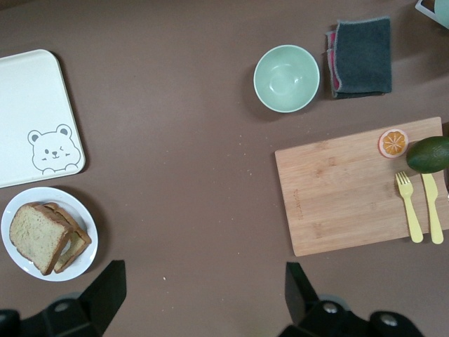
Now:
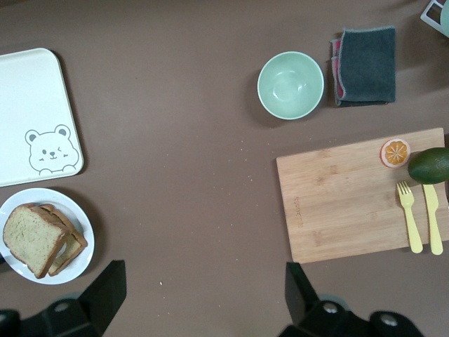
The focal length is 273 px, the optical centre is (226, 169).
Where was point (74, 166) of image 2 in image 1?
[76, 164]
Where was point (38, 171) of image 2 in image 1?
[42, 171]
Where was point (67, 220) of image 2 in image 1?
[71, 218]
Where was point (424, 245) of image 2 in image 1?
[425, 234]
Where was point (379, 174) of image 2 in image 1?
[377, 165]
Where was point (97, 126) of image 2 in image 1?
[97, 125]
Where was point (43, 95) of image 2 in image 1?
[44, 96]
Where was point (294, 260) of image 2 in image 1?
[295, 252]
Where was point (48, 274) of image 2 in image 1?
[53, 271]
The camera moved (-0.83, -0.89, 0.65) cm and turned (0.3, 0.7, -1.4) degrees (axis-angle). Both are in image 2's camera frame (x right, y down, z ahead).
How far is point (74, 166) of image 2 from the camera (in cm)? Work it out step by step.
Match in image 1: (76, 164)
Lens distortion: small
Without the rotation = (76, 164) rotated by (-0.3, -0.7, 1.4) degrees = (72, 162)
Disparity in y = 162 − 166 = -4 px, too small to triangulate
Depth by eye ≈ 59.4 cm
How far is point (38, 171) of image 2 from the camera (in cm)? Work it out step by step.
Match in image 1: (42, 171)
Lens distortion: small
Without the rotation = (42, 171) rotated by (-0.3, -0.7, 1.4) degrees = (37, 168)
Disparity in y = 168 − 171 = -3 px, too small to triangulate
Depth by eye ≈ 60.2 cm
